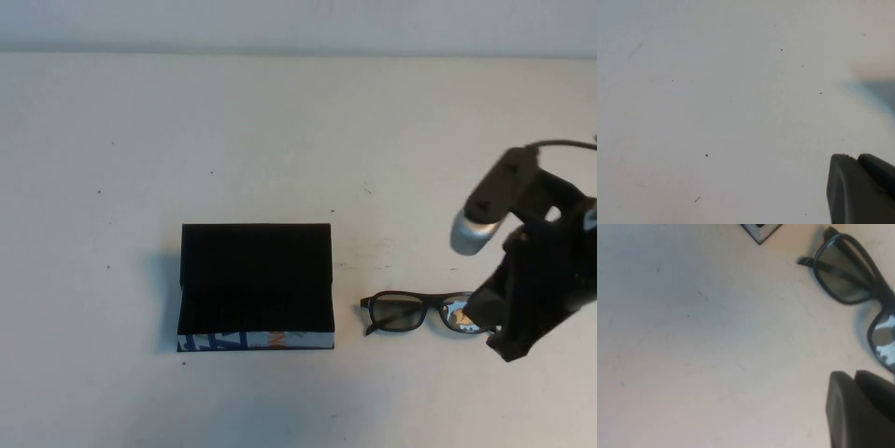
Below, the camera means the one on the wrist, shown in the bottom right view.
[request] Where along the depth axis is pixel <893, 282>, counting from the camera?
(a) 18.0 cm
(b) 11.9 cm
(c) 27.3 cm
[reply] c
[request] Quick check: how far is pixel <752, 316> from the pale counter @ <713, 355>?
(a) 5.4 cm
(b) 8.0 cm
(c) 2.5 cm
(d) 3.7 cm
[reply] a
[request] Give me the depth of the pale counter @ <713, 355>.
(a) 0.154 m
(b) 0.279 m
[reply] b
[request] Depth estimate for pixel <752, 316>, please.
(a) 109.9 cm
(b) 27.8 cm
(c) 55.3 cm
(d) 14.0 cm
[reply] b
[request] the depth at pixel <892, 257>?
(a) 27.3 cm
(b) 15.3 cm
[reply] a
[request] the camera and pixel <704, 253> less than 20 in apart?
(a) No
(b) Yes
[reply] b
